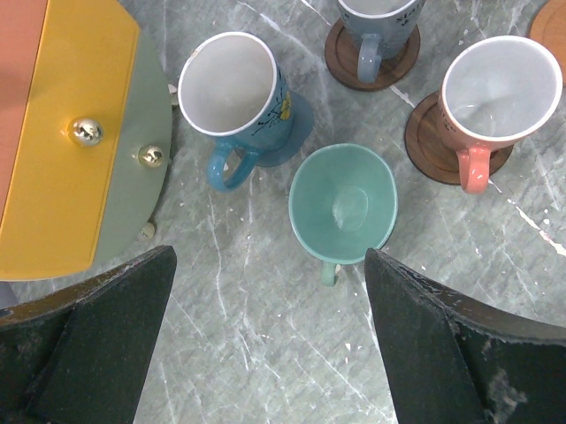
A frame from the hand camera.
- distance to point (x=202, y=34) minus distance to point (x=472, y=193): 14.7 cm
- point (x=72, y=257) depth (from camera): 27.2 cm
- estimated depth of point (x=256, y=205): 36.1 cm
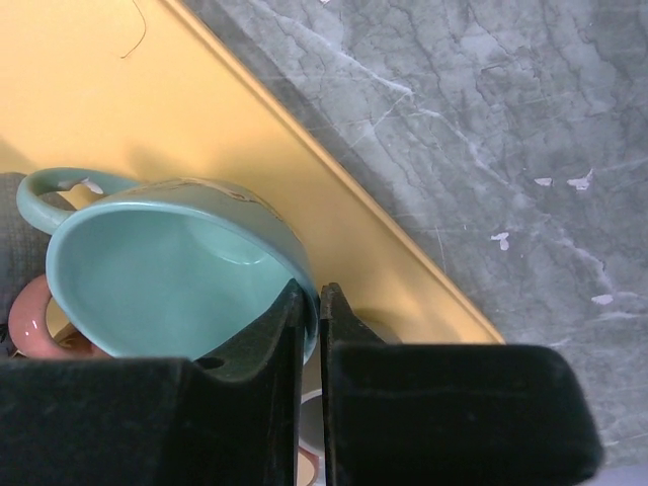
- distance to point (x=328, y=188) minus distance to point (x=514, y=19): 3.7 cm
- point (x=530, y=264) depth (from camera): 19.9 cm
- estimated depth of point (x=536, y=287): 20.8 cm
